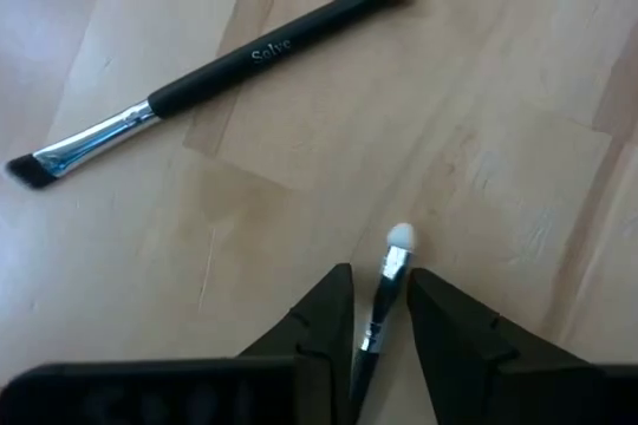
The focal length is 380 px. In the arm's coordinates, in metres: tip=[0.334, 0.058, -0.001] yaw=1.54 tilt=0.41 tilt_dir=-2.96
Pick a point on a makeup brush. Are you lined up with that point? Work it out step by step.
Makeup brush: pixel (44, 165)
Going straight down, the gripper lands at: (388, 282)
Gap right in the picture ~ -0.101 m
Gap up in the picture ~ 0.035 m
Picture right, in the arm's axes = (cos(yaw), sin(yaw)) = (cos(1.54), sin(1.54)) = (0.031, 1.000)
Picture up, in the arm's axes = (-sin(yaw), cos(yaw)) = (-1.000, 0.031)
Move = gap right * picture right + gap up * picture up = -0.101 * (0.031, 1.000) + 0.035 * (-1.000, 0.031) = (-0.038, -0.100) m
Goal = tip + move = (0.334, 0.058) + (-0.038, -0.100) = (0.296, -0.042) m
Length of the move = sqrt((-0.038)**2 + (-0.100)**2) = 0.107 m
Lined up (within 0.02 m)? 0.107 >= 0.02, so no
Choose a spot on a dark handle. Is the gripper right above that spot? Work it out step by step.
Dark handle: pixel (253, 58)
Going straight down, the gripper lands at: (388, 282)
Gap right in the picture ~ -0.036 m
Gap up in the picture ~ 0.062 m
Picture right, in the arm's axes = (cos(yaw), sin(yaw)) = (cos(1.54), sin(1.54)) = (0.031, 1.000)
Picture up, in the arm's axes = (-sin(yaw), cos(yaw)) = (-1.000, 0.031)
Move = gap right * picture right + gap up * picture up = -0.036 * (0.031, 1.000) + 0.062 * (-1.000, 0.031) = (-0.063, -0.034) m
Goal = tip + move = (0.334, 0.058) + (-0.063, -0.034) = (0.271, 0.024) m
Length of the move = sqrt((-0.063)**2 + (-0.034)**2) = 0.072 m
Lined up (within 0.02 m)? 0.072 >= 0.02, so no
